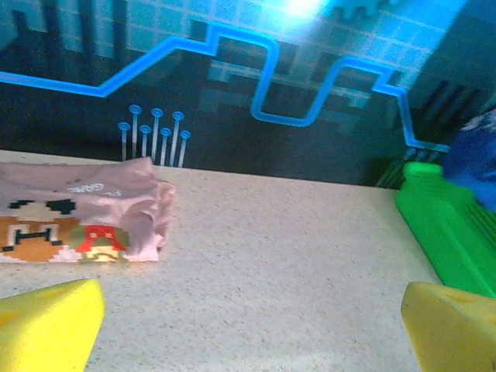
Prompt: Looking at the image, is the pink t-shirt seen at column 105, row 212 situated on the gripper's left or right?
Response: left

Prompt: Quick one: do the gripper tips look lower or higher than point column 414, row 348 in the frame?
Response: higher

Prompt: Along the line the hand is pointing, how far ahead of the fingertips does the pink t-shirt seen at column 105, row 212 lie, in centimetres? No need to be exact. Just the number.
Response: 32

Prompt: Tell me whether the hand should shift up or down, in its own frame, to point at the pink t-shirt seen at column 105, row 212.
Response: down

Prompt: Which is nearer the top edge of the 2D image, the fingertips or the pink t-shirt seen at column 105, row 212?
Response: the pink t-shirt seen at column 105, row 212

